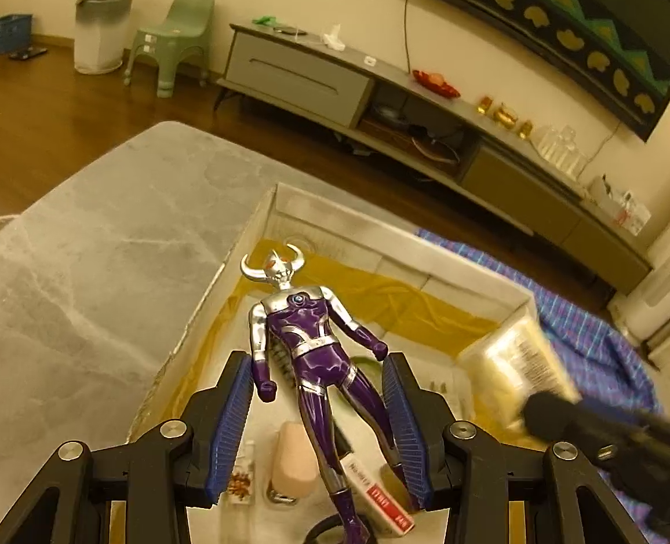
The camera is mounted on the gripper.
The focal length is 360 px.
The spot at pixel <139, 34> is at a depth of 1.25 m.
The distance from the camera to the spot at pixel <522, 75> comes out to 1.30 m.
In camera coordinates, the spot at pixel <441, 415> has a depth of 0.08 m.
For the spot at pixel <85, 392> versus the spot at pixel <475, 63>, closer to the camera is the spot at pixel <85, 392>.
In camera coordinates, the spot at pixel <444, 181> has a depth of 1.41 m.
Seen from the camera, the spot at pixel <536, 66> lies at a depth of 1.25 m.
The estimated distance from the spot at pixel <522, 75> to the spot at pixel <139, 34> is 1.81 m.
